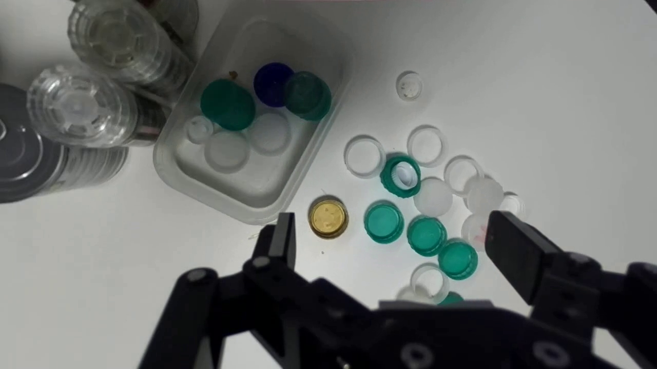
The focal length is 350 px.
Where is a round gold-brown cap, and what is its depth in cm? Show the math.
Position in the image: (328, 219)
Edges: (321, 196), (335, 238)
Apparent size = √((335 - 321)² + (238 - 196)²) = 44 px
Real size ≈ 4.4 cm
Depth = focal length · real size / apparent size = 350 · 4.4 / 44 = 35.0 cm
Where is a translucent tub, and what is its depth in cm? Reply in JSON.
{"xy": [205, 197], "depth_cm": 33.3}
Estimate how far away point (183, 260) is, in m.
0.336
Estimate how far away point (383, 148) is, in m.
0.353
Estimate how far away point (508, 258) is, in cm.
14.2
